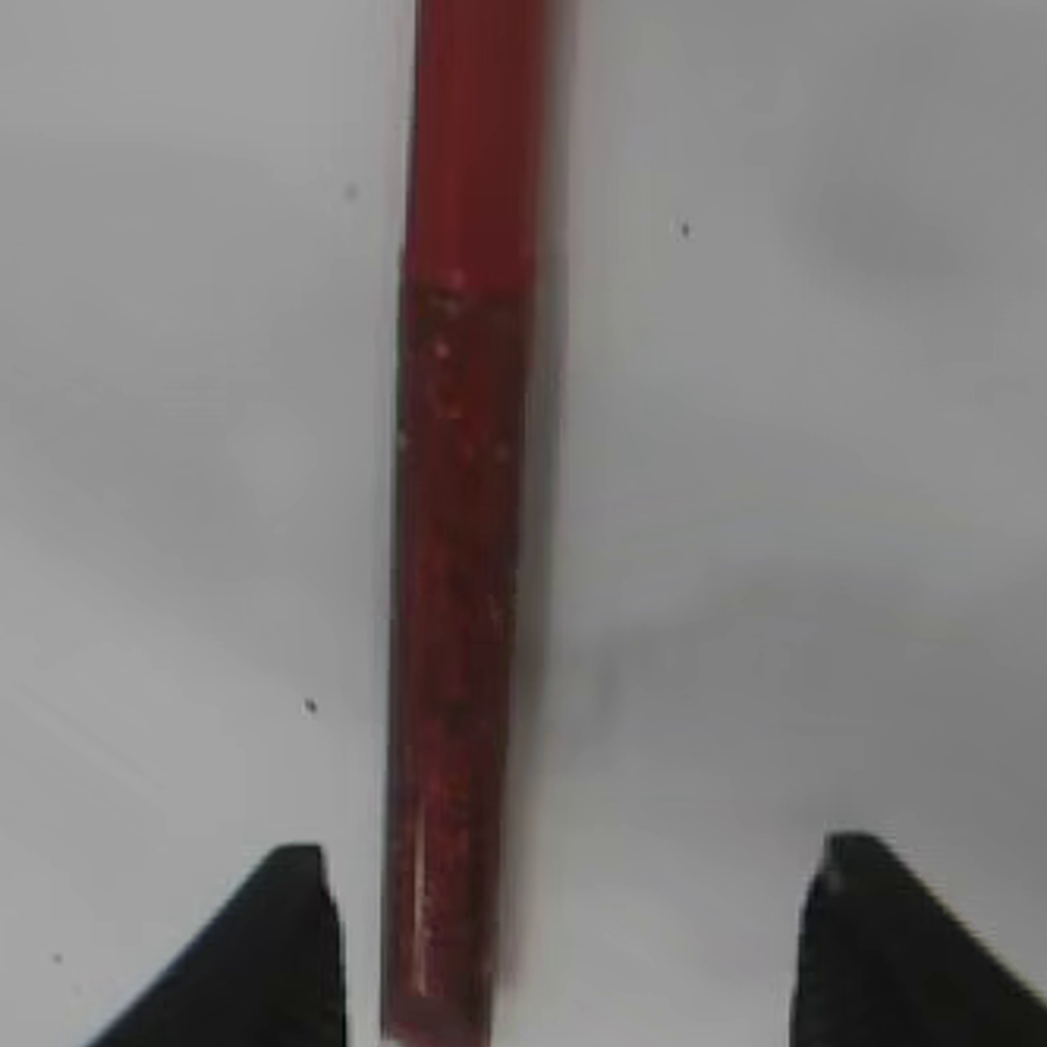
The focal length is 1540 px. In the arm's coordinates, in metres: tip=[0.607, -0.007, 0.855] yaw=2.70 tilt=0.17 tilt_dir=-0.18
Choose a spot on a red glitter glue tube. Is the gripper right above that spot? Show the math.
Red glitter glue tube: pixel (451, 495)
Where the gripper would land: (638, 538)
Offset right in the image ≈ -0.018 m
Offset up in the image ≈ 0.010 m
Image right, in the arm's axes = (cos(yaw), sin(yaw)) = (cos(2.70), sin(2.70)) = (-0.904, 0.427)
Image up, in the arm's axes = (-sin(yaw), cos(yaw)) = (-0.427, -0.904)
Move = offset right · image right + offset up · image up = -0.018 · (-0.904, 0.427) + 0.010 · (-0.427, -0.904) = (0.012, -0.017) m
Target = tip + move = (0.607, -0.007) + (0.012, -0.017) = (0.619, -0.024) m
Distance to move = √(0.012² + (-0.017)²) = 0.021 m
Lined up (within 0.02 m)? 0.021 ≥ 0.02, so no
